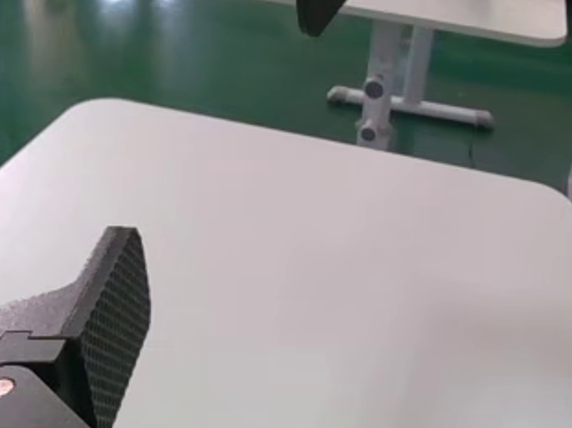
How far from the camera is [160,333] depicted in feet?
2.19

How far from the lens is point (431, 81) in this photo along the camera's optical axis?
8.991 feet

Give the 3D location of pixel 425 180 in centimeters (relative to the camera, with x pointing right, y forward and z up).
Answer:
(15.6, 87.8, 3.7)

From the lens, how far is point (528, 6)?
138.9cm

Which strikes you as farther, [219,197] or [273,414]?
[219,197]

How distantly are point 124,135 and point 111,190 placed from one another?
11.3 cm

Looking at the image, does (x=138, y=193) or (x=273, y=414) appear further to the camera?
(x=138, y=193)

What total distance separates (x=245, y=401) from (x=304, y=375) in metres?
0.05

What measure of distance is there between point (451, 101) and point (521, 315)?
2.01m

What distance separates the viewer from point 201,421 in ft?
1.94

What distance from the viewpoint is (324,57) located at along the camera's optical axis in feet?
9.37

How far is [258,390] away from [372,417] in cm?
8.9

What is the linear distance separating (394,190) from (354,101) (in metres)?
1.73

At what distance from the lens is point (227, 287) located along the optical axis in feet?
2.35

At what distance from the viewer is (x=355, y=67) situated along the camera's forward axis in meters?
2.81

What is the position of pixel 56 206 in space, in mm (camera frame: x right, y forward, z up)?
(-225, 809, 7)

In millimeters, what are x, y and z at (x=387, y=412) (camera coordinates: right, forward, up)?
(77, 604, -150)

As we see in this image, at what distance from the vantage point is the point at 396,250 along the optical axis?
770 mm

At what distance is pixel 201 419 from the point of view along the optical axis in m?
0.59

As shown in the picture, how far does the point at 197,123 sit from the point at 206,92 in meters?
1.65
